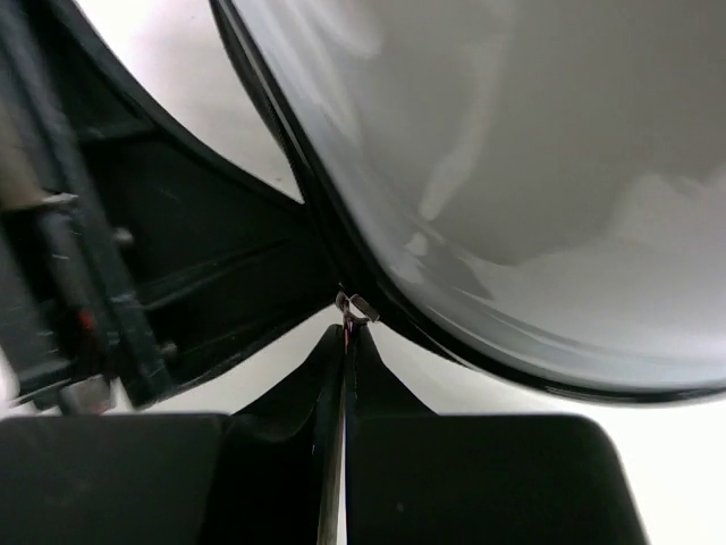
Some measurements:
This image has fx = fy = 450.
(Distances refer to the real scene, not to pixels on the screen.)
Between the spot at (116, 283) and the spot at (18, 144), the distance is 1.3 inches.
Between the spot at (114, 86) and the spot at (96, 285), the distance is 1.8 inches.
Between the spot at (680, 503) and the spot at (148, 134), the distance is 10.0 inches.
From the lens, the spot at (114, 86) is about 3.9 inches away.
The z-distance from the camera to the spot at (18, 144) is 3.4 inches.
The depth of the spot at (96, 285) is 3.8 inches.
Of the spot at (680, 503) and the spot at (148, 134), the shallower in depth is the spot at (148, 134).
